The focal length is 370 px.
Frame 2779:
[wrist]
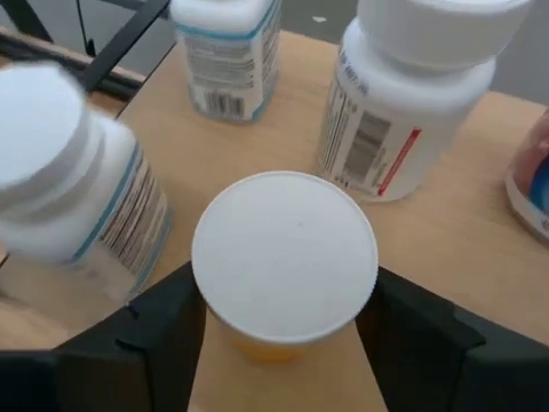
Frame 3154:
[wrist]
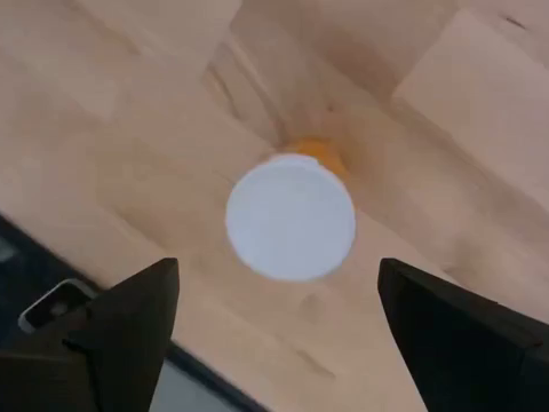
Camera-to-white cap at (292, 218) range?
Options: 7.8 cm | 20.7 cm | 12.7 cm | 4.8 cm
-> 12.7 cm
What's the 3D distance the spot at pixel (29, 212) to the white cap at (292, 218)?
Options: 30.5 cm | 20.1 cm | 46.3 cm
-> 20.1 cm
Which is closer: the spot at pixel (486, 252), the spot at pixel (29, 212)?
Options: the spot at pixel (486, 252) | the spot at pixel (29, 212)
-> the spot at pixel (486, 252)
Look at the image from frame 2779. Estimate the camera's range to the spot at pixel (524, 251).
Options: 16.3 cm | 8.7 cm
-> 16.3 cm
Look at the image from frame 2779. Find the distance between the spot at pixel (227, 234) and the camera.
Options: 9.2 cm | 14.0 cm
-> 9.2 cm
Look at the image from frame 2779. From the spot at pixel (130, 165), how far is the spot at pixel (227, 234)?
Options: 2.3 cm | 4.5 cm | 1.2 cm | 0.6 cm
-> 4.5 cm
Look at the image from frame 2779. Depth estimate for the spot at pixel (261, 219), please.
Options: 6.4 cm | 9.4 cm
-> 9.4 cm
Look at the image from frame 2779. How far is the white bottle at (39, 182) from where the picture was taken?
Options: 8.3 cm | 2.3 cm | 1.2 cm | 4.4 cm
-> 8.3 cm
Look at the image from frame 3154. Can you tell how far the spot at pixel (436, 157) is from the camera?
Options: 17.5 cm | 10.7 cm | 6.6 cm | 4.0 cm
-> 17.5 cm
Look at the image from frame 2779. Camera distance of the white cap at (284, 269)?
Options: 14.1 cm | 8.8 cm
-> 8.8 cm
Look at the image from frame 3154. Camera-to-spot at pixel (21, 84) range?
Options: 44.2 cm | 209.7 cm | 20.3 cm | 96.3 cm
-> 20.3 cm
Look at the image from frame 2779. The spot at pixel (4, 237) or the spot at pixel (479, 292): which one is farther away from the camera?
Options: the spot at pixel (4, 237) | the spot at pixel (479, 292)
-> the spot at pixel (479, 292)
